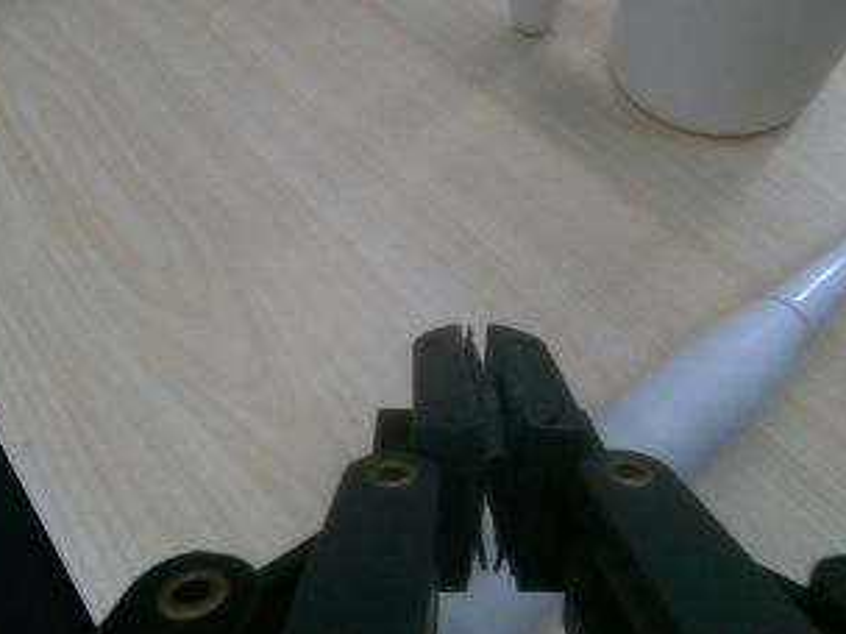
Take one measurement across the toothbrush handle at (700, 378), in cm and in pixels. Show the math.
Actual size ≈ 2.3 cm
Endpoints: (679, 351), (739, 427)
Size in the image = √((739 - 679)² + (427 - 351)²) = 97 px
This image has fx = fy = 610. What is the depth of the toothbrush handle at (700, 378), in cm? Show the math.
Depth = focal length × actual size / size in the image = 610 × 2.3 / 97 = 14.5 cm
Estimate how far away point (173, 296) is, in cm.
18.3
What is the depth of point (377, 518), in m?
0.062
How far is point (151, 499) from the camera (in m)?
0.155
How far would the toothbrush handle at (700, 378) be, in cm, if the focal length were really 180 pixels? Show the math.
Depth = focal length × actual size / size in the image = 180 × 2.3 / 97 = 4.3 cm
